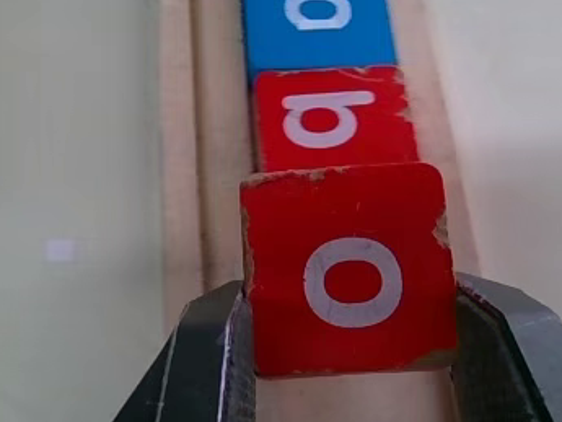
The direct distance between the wooden tray at <178, 108> and the point at <225, 157> works out to 1.5 cm.
From the camera's viewpoint, the closer of the point at <556, 395> and the wooden tray at <178, 108> is the point at <556, 395>.
The point at <175, 186> and the point at <556, 395> are 8.5 cm apart.
